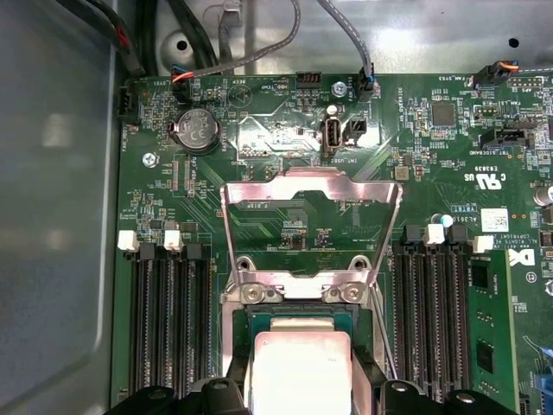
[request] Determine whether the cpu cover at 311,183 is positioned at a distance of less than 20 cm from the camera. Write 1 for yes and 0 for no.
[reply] 1
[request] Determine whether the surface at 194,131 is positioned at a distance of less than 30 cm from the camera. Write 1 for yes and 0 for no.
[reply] 1
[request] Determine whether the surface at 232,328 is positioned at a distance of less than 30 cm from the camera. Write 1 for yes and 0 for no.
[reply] 1
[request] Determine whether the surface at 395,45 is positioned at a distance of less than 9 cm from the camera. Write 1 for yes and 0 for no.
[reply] 0
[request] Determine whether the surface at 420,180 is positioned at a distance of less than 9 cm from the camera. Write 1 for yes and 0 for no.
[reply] 0
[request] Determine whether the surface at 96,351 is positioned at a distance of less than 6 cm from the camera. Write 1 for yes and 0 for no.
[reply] 0
